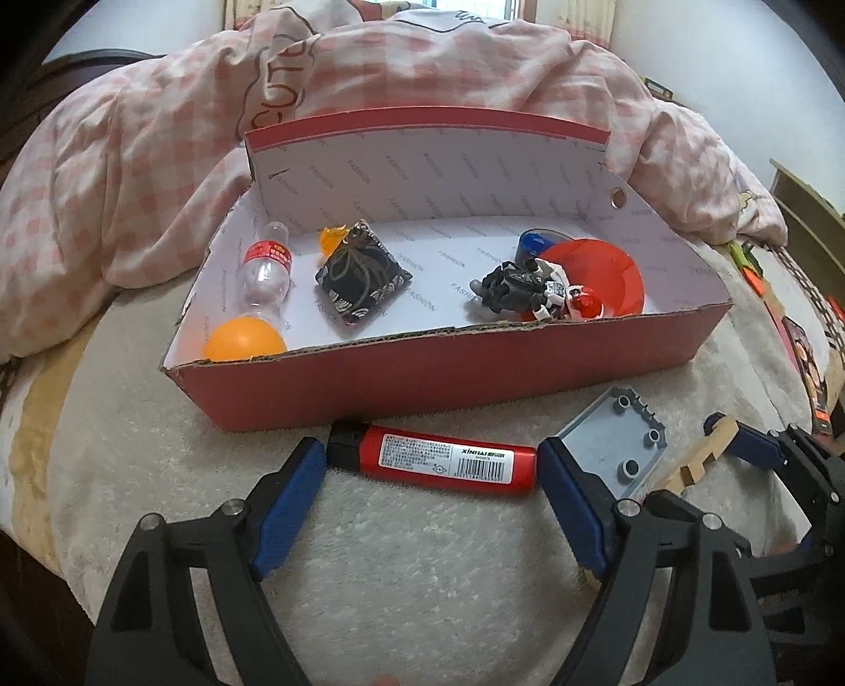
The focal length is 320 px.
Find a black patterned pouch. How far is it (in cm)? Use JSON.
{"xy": [362, 277], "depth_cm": 14.9}
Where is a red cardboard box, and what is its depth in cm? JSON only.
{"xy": [449, 370], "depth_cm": 10.9}
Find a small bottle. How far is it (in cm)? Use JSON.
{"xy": [264, 269], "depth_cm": 15.1}
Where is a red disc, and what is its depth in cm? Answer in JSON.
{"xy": [597, 275], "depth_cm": 14.9}
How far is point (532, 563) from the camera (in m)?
0.096
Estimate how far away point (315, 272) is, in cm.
18.8
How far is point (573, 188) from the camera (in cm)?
22.3
